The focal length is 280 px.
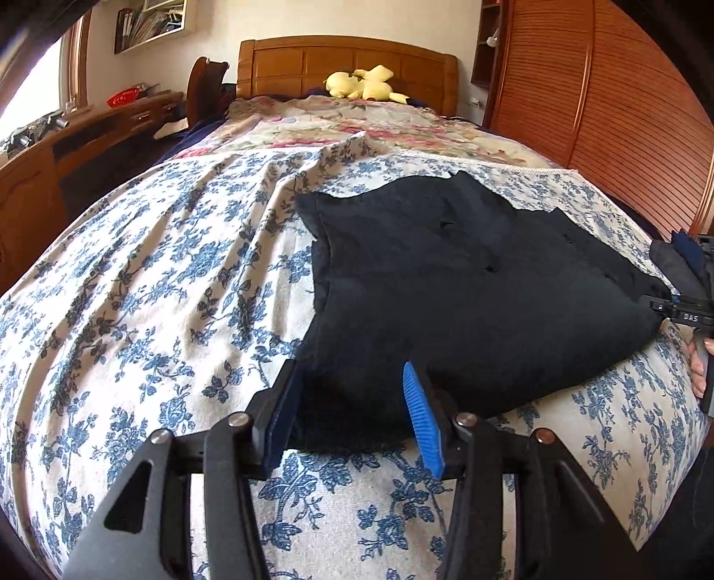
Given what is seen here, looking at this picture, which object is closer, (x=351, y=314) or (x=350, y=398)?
(x=350, y=398)

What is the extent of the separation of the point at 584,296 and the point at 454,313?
12.4 cm

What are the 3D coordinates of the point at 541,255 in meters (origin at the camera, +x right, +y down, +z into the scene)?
(0.182, -0.040, 0.222)

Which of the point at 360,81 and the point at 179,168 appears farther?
the point at 360,81

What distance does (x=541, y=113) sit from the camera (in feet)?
2.983

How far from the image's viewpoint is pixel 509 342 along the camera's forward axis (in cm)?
14.1

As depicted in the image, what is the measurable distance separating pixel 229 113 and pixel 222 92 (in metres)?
0.248

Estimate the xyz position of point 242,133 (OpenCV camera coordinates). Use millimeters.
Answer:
(-383, -559, 762)

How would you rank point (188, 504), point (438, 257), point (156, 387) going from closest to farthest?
point (188, 504), point (156, 387), point (438, 257)

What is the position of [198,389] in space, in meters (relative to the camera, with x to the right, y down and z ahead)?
(-0.097, 0.058, 0.144)

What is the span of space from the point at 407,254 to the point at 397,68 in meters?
1.826

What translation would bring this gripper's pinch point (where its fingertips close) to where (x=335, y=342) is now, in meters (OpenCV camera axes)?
(-0.009, -0.012, 0.005)

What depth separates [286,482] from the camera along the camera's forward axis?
10.9 cm

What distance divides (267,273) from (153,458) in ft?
0.663

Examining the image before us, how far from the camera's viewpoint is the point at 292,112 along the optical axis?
3.465 feet

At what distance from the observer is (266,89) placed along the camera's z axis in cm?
126.8

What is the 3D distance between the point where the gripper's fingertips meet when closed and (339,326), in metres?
0.024

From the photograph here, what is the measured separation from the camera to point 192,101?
2.468 feet

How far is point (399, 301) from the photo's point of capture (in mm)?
160

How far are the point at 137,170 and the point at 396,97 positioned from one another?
137.8 cm

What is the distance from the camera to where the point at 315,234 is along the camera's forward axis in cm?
23.7

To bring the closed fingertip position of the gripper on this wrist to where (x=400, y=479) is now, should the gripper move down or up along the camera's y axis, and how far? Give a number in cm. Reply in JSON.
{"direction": "down", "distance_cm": 5.8}

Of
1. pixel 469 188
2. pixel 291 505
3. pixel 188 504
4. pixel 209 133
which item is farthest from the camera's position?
pixel 209 133

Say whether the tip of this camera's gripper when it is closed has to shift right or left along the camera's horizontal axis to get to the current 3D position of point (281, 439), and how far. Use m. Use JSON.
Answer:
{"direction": "left", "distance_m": 0.023}

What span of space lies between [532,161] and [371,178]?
693mm

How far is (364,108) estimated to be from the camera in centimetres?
118.3

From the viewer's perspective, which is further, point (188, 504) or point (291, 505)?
point (291, 505)
